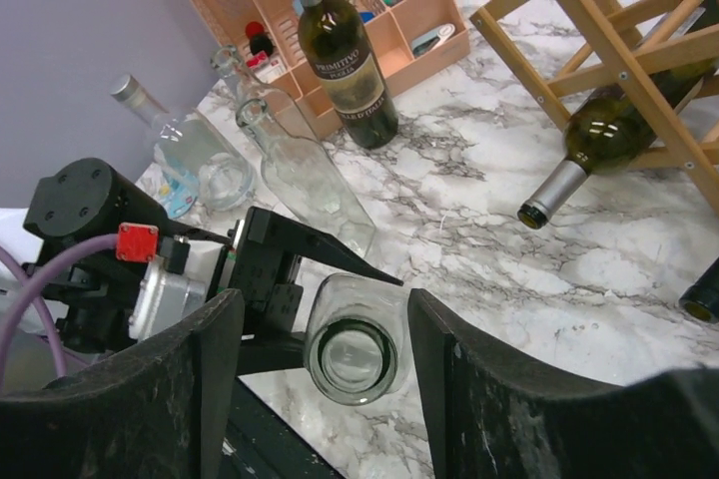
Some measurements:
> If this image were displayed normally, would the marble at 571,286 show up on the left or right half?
right
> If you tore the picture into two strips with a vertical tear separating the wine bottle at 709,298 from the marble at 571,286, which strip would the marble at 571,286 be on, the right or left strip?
left
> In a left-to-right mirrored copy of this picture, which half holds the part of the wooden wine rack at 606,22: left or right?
left
